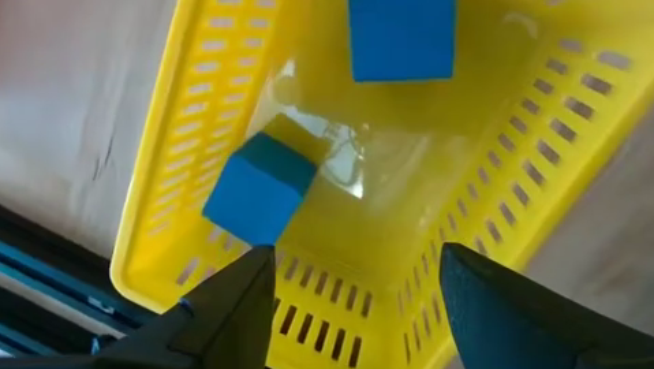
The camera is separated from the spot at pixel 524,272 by 187 mm.
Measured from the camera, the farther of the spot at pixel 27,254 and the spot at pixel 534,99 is the spot at pixel 27,254.
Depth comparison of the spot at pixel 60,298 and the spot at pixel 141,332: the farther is the spot at pixel 60,298.
